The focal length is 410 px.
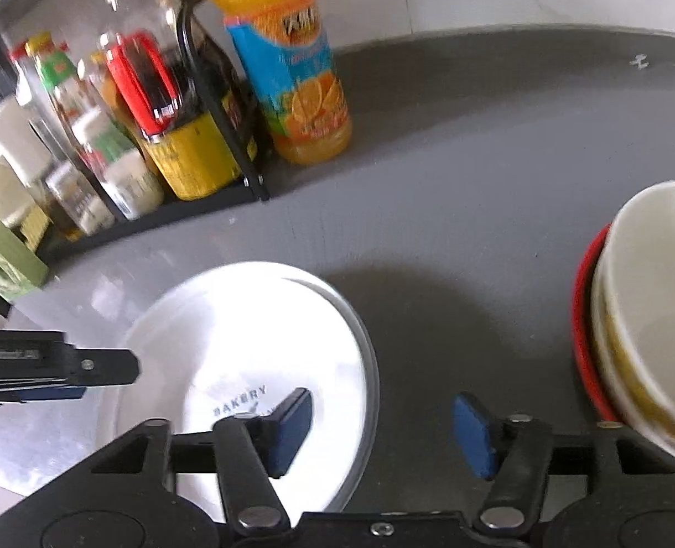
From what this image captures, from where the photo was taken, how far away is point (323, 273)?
1.048 feet

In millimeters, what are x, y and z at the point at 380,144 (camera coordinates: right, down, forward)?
(42, -131, 398)

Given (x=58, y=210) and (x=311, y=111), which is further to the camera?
(x=58, y=210)

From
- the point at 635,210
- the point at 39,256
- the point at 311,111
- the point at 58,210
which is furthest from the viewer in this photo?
the point at 39,256

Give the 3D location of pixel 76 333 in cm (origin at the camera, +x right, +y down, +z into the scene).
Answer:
(-28.2, 5.7, 37.1)

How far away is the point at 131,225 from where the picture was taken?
42.0cm

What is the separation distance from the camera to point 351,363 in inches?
8.56

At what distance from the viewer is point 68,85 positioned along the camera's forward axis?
337 mm

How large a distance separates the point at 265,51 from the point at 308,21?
0.043 m

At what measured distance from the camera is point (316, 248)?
33.7 centimetres

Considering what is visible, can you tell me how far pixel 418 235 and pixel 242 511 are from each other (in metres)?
0.280

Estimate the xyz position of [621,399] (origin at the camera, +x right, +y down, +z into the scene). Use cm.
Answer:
(10.9, 4.8, 12.6)

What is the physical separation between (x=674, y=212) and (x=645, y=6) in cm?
44.4

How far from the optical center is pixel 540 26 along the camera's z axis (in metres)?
0.403

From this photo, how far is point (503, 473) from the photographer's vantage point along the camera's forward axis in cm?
6.4

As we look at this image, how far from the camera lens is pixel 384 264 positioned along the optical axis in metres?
0.309

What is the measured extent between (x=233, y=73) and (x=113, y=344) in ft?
0.923

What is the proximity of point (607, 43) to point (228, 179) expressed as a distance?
1.642 ft

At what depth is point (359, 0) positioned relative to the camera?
0.411m

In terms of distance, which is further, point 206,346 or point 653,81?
point 653,81

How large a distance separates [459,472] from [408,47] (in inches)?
18.17

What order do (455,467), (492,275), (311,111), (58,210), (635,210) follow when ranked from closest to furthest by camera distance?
(635,210), (455,467), (492,275), (311,111), (58,210)
